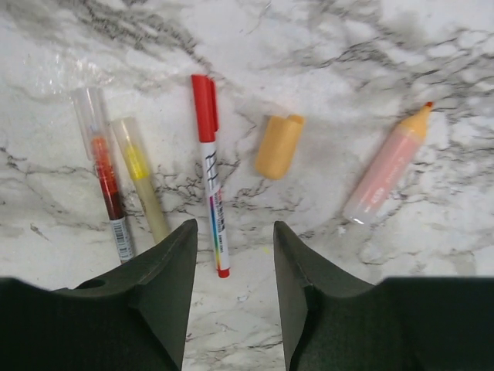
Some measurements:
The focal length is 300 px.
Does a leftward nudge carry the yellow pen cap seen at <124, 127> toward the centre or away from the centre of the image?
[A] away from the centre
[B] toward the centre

A

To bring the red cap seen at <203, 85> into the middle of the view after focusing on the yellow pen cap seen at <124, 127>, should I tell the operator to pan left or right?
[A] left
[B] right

B

